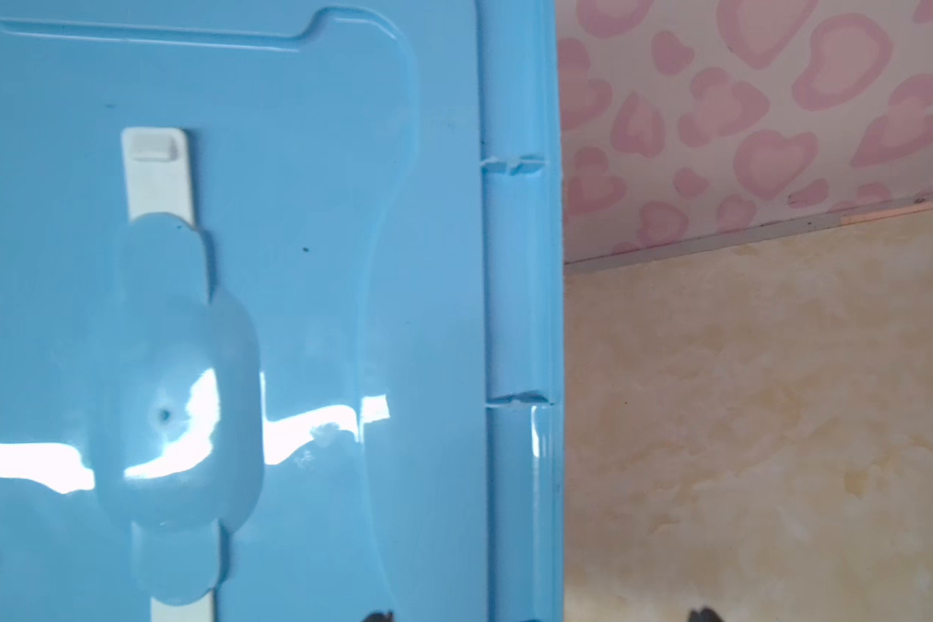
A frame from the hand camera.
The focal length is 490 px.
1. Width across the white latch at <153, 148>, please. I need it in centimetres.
1.7 centimetres
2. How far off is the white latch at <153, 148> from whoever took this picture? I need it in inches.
5.1 inches
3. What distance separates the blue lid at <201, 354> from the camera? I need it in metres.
0.135 metres
